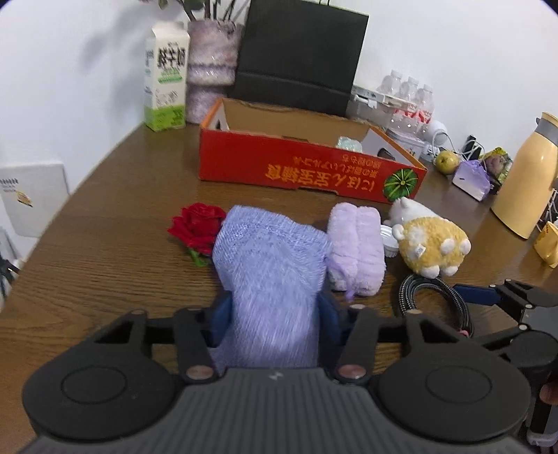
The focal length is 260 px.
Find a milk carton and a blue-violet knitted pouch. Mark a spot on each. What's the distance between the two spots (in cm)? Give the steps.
Milk carton: at (165, 77), depth: about 40.5 cm
Blue-violet knitted pouch: at (272, 265), depth: about 15.6 cm
Offset across the image: about 38.3 cm
Depth offset = 40.5 - 15.6 = 24.9 cm
Total distance = sqrt(offset across the image^2 + depth offset^2) = sqrt(38.3^2 + 24.9^2) = 45.7 cm
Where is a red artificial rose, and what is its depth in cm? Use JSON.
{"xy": [196, 223], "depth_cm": 20.8}
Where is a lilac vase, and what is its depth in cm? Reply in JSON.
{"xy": [213, 67], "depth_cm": 44.1}
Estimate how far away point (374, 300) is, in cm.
21.7
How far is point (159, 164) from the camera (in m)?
0.349
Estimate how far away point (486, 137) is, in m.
0.718
